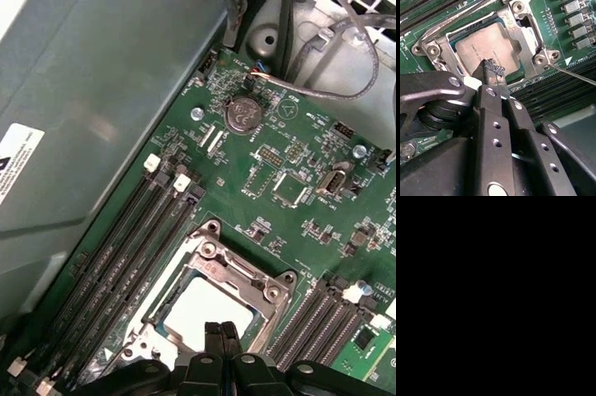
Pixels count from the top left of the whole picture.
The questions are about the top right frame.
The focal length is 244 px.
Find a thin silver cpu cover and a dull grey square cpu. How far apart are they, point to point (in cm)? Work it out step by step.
Thin silver cpu cover: pixel (531, 37), depth: about 17.5 cm
Dull grey square cpu: pixel (481, 48), depth: about 18.3 cm
Gap across the image: about 3.7 cm
Depth gap = 18.3 - 17.5 = 0.8 cm
Distance = sqrt(gap across the image^2 + depth gap^2) = sqrt(3.7^2 + 0.8^2) = 3.8 cm
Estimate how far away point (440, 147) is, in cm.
8.1
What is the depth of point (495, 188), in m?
0.065
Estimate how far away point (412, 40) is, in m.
0.186
